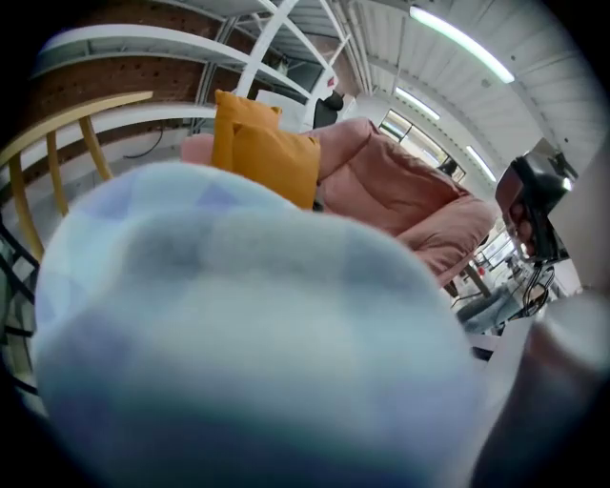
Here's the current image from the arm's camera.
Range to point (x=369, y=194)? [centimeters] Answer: Roughly 45.3 cm.
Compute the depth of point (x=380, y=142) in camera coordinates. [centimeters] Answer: It's roughly 42.5 cm from the lens.
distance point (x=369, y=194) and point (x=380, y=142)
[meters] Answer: ~0.209 m
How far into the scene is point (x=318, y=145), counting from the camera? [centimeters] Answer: The depth is 27.2 cm.
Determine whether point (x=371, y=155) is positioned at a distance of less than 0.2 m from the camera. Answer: No.
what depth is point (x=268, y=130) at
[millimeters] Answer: Roughly 205 mm.
